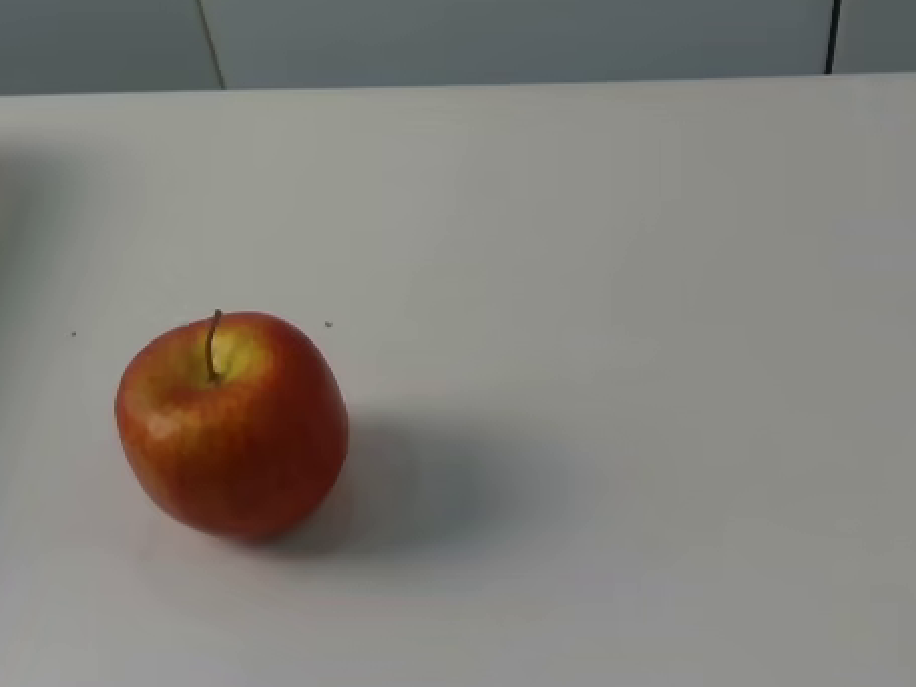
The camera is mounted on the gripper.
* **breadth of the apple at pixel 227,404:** 3.0 in
